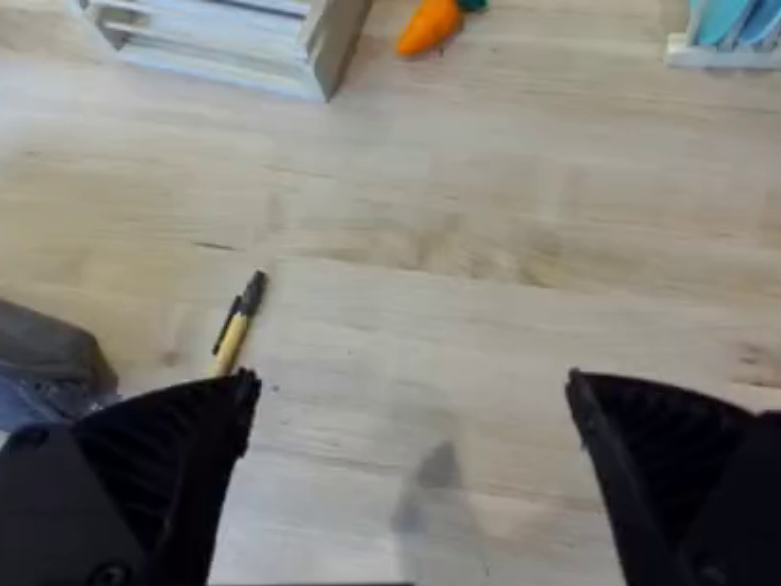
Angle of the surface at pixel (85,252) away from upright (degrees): 90
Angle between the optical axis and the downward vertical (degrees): 21
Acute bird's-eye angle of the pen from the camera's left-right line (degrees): 69
